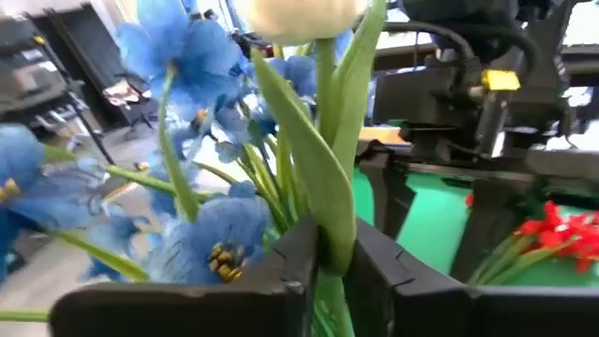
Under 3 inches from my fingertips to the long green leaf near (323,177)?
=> Yep.
